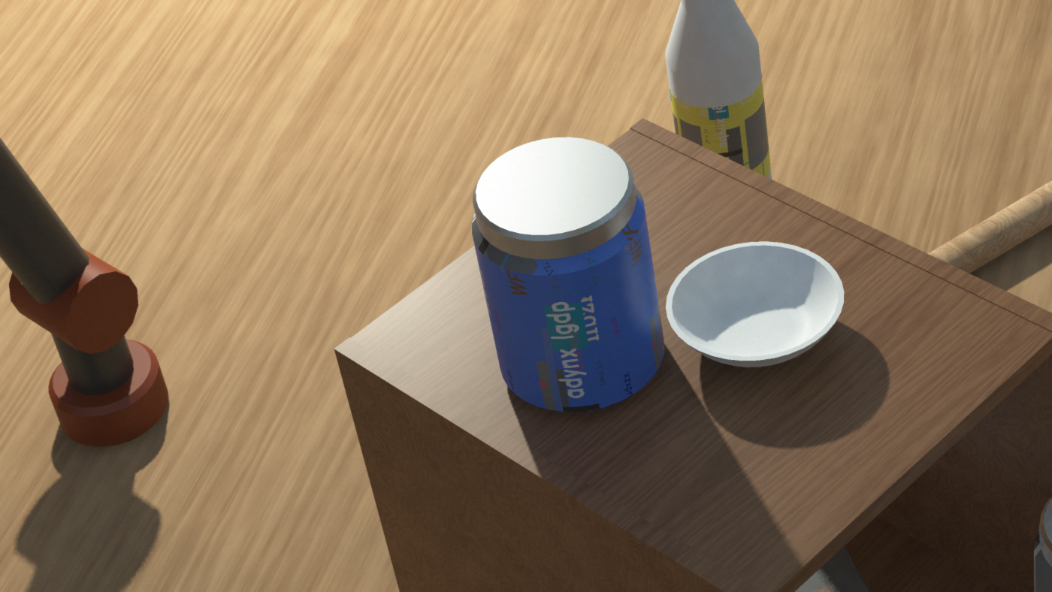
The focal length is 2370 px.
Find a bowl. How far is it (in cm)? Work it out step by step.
Location: (755, 303)
Endpoints: (668, 316), (843, 291)
Apparent size = √((843 - 668)² + (316 - 291)²) = 177 px
Physical size ≈ 8.7 cm
Depth = focal length · physical size / apparent size = 2370 · 8.7 / 177 = 116.5 cm
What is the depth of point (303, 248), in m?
1.647
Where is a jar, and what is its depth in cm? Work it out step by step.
Location: (567, 274)
Endpoints: (542, 140), (596, 409)
Apparent size = √((596 - 542)² + (409 - 140)²) = 274 px
Physical size ≈ 13.3 cm
Depth = focal length · physical size / apparent size = 2370 · 13.3 / 274 = 115.0 cm
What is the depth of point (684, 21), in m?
1.489
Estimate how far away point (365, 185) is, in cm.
169.1
